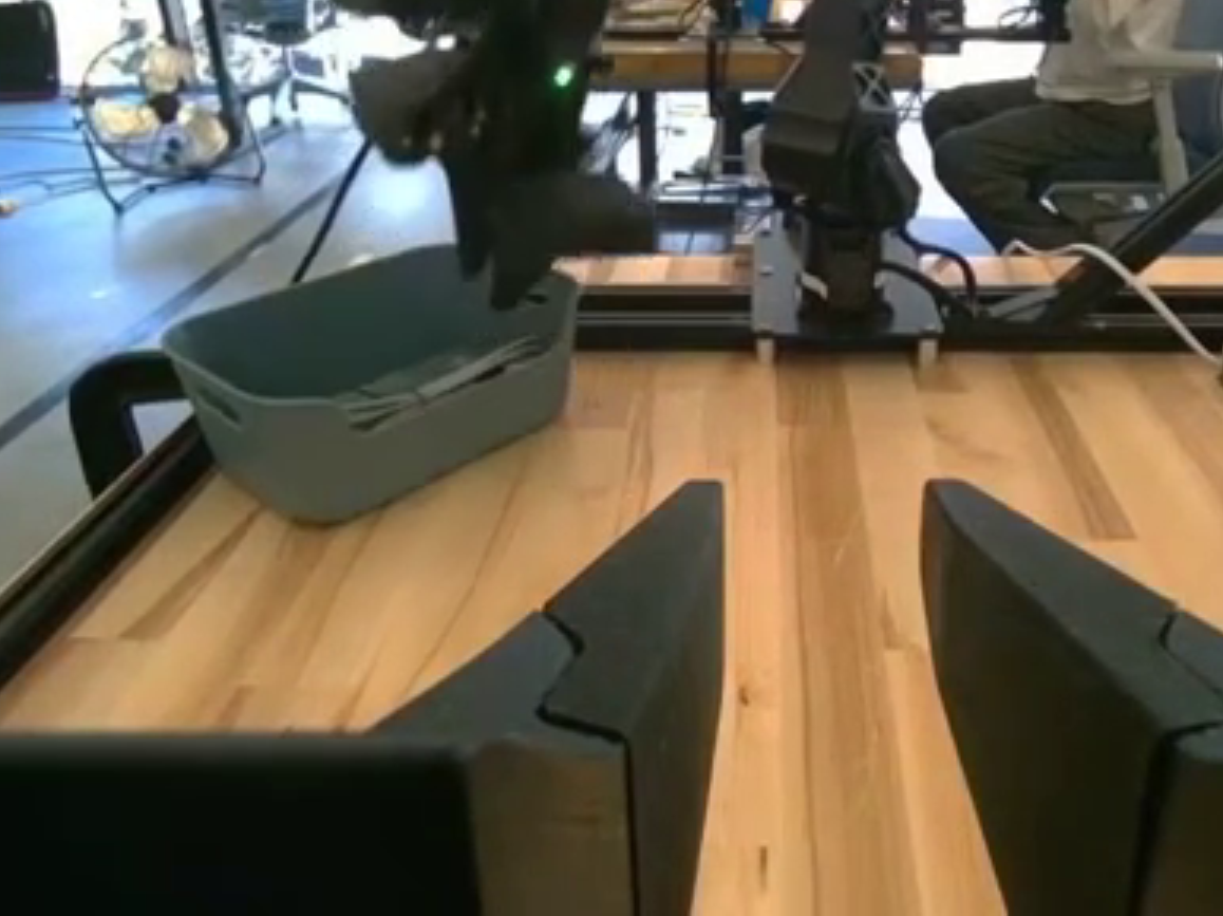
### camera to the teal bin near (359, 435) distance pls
49.8 centimeters

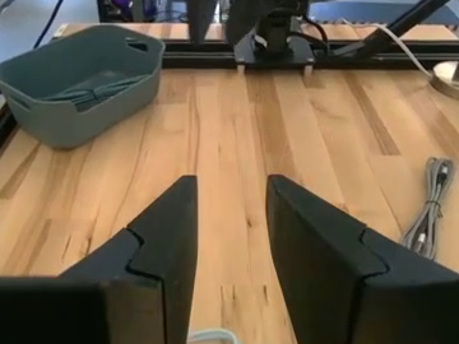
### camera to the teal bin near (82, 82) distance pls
63.1 centimeters

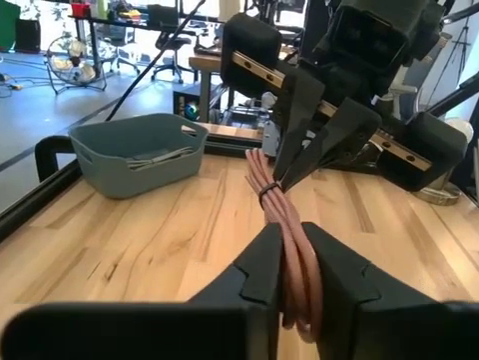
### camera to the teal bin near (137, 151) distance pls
62.3 centimeters

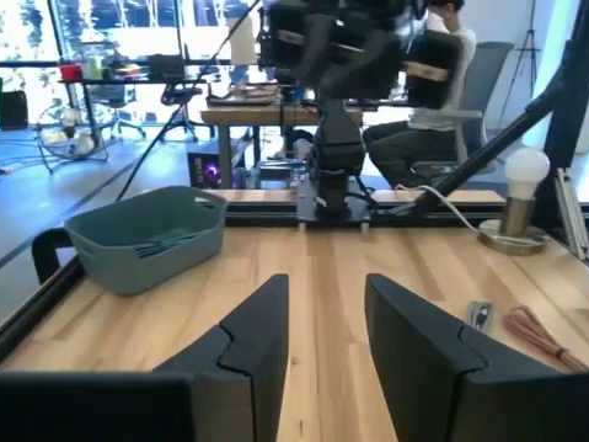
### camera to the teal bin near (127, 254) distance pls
47.9 centimeters

